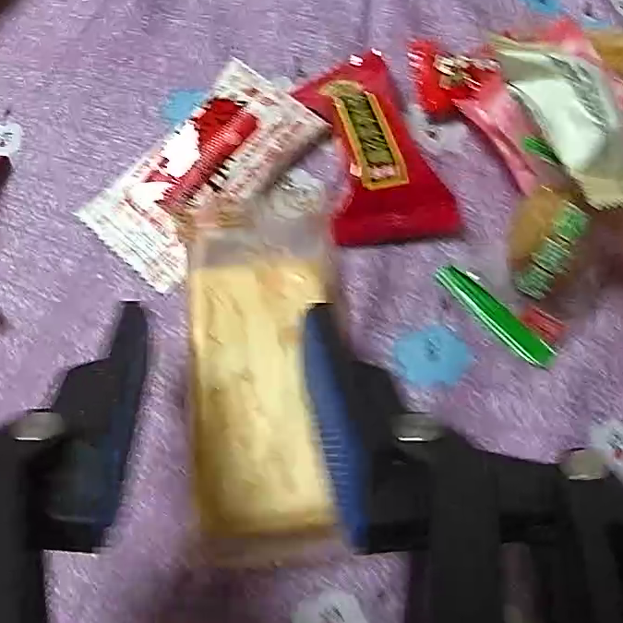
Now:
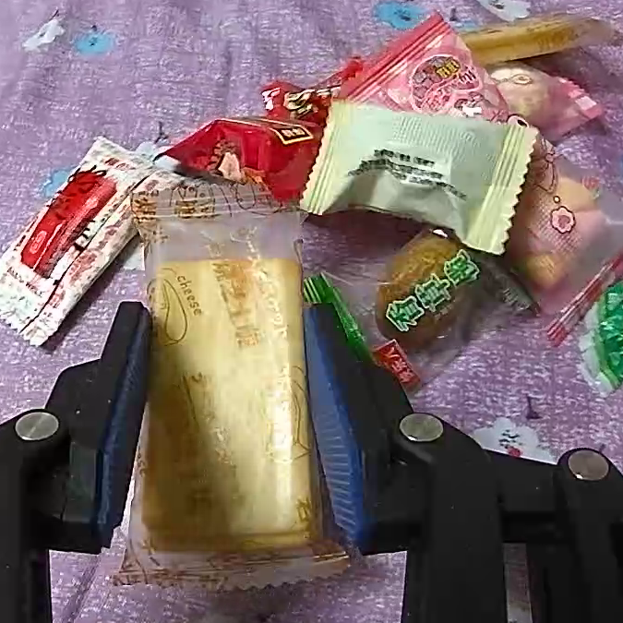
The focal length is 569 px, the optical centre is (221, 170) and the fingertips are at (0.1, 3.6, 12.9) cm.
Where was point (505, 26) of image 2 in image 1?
out of view
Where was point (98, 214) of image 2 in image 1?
[236, 151]
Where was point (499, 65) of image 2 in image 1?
out of view
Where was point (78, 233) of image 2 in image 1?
[213, 170]
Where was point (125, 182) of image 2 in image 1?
[267, 119]
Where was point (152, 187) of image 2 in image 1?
[298, 131]
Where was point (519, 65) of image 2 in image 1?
out of view
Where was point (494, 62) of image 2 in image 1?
out of view
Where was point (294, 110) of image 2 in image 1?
[447, 75]
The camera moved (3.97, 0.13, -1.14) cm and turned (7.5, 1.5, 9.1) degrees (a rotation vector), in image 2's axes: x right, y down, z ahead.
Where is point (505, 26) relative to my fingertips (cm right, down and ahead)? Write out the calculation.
Same point in image 1: out of view, so can't triangulate
Estimated depth ≈ 18.2 cm
Right of the camera ≈ 10.2 cm
Down from the camera ≈ -5.2 cm
From the fingertips = (right, down, depth) - fingertips = (10.2, -5.2, 18.2) - (0.1, 3.6, 12.9) = (10.1, -8.8, 5.3) cm
Is that point where the fingertips would close? no
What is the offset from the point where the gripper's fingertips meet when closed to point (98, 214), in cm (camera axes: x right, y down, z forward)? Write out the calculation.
Same point in image 1: (236, 151)
Lens distortion: small
Corrected for the turn = (236, 151) rotated by (-7.5, -1.5, -9.1) degrees = (224, 224)
Disparity in x = 224 - 98 = 126 px
Pixels from centre = 224 - 221 = 3 px
Depth = (focal length × move right - pixels from centre × move ahead) / disparity = (569 × 3.97 - 3 × (-1.14)) / 126 = (2258.93 - (-3.42)) / 126 = 2262.35 / 126 = 18.0 cm
Right of the camera = (x - centre x) × depth / focal length = (98 - 221) × 18.0 / 569 = -3.9 cm
Down from the camera = (y - centre y) × depth / focal length = (214 - 170) × 18.0 / 569 = 1.4 cm
From the fingertips = (right, down, depth) - fingertips = (-3.9, 1.4, 18.0) - (0.1, 3.6, 12.9) = (-4.0, -2.2, 5.1) cm
Is that point where the fingertips would close? no
